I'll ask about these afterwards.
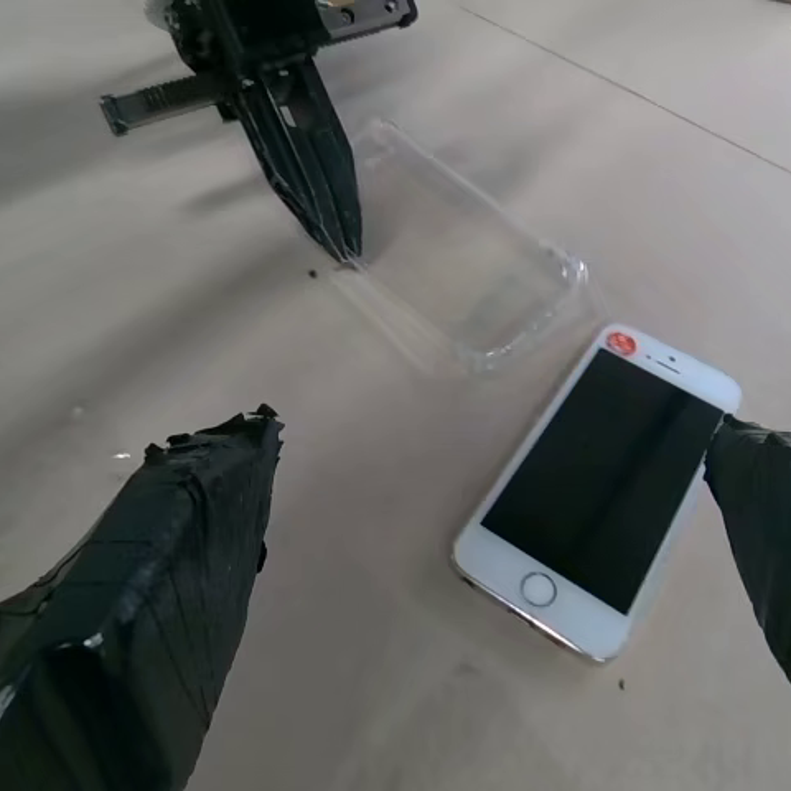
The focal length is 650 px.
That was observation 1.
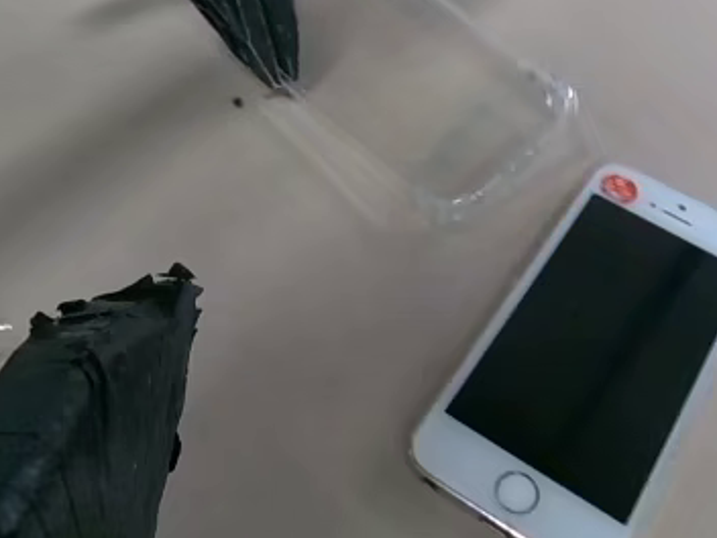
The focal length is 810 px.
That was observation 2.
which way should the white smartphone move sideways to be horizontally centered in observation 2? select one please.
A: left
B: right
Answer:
A
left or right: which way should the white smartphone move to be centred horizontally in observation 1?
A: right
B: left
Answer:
B
